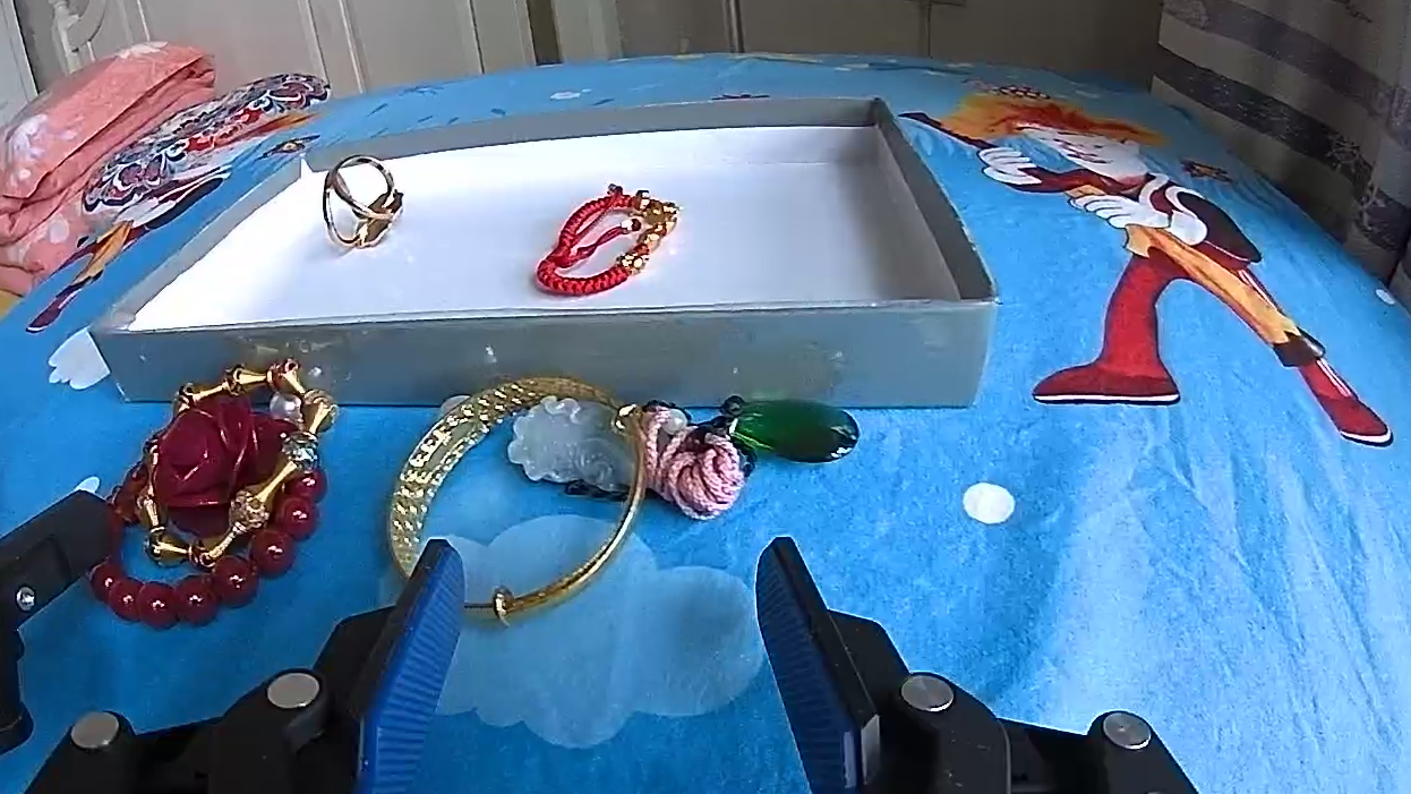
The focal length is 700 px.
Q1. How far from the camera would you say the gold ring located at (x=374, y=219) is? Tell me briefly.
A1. 283 mm or so.

